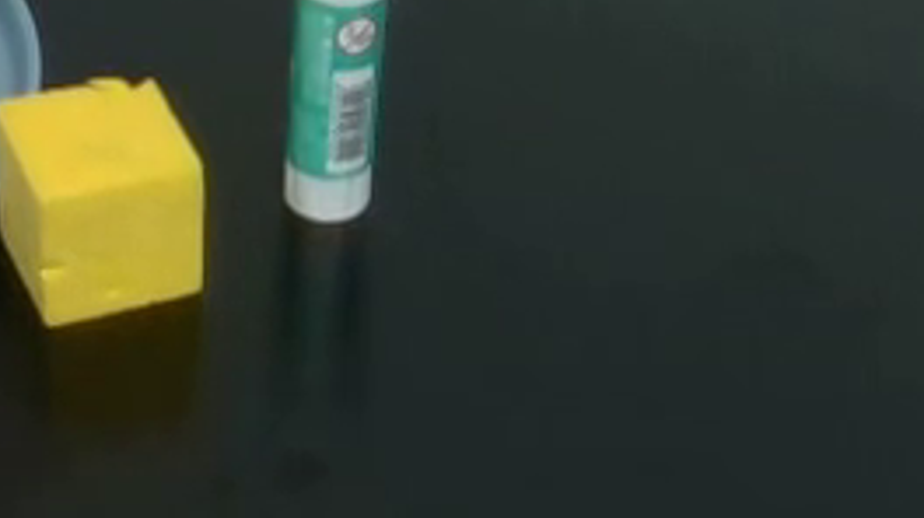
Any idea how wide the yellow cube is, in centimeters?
~3.7 centimetres

